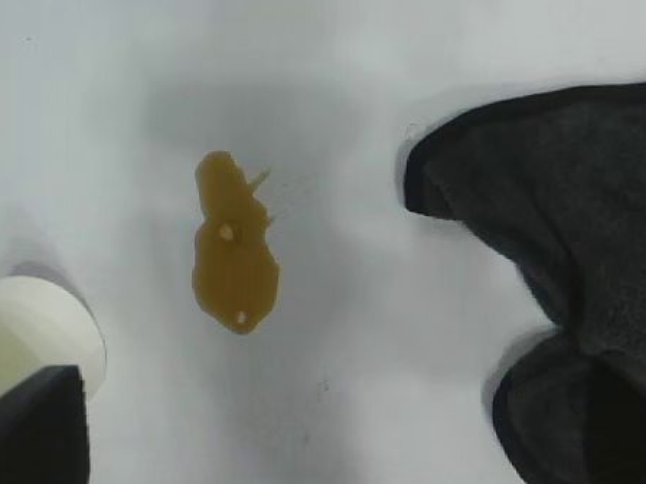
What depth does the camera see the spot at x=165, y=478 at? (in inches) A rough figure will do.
About 13 in from the camera.

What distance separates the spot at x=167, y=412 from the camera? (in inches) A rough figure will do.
It's 13 in away.

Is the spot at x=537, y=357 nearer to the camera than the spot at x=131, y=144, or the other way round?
That would be the spot at x=537, y=357.

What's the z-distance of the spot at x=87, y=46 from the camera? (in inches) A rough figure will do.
14 in or so.

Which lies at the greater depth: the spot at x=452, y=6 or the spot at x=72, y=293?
The spot at x=72, y=293 is the more distant one.

